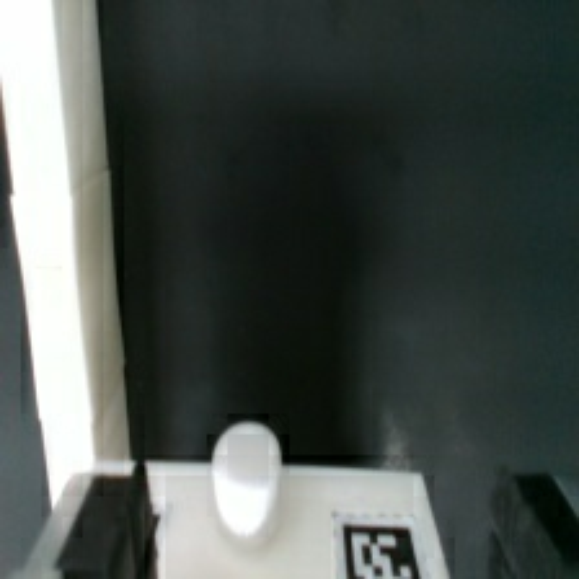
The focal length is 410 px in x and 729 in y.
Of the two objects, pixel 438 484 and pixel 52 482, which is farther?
pixel 438 484

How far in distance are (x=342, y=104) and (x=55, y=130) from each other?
10.4 cm

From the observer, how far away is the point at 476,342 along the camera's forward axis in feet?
0.592

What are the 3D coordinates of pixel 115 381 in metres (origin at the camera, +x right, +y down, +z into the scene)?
(-0.078, 0.024, 0.180)

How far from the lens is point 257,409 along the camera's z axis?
7.45 inches

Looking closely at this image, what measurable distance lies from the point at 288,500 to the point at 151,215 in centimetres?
9.2

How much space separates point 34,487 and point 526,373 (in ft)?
0.764

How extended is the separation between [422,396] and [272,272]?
75mm

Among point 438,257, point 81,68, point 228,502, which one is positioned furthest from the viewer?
point 438,257

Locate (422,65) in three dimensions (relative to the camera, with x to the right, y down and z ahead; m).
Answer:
(0.050, -0.048, 0.160)

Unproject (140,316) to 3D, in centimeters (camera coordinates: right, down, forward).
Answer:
(-6.8, 0.8, 18.2)

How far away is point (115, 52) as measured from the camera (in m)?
0.161

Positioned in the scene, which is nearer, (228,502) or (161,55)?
(228,502)

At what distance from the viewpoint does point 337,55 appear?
16.0cm

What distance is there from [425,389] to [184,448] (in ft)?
0.371

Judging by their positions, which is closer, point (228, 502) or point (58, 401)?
point (228, 502)

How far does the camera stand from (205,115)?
16.5 centimetres

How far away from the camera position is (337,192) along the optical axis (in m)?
0.169

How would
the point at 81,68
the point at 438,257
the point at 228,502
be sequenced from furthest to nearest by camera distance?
the point at 438,257 > the point at 81,68 > the point at 228,502

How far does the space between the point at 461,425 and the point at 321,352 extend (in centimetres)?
6.7

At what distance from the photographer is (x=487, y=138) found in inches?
6.46

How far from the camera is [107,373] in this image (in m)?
0.174

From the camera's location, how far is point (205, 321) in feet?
0.596
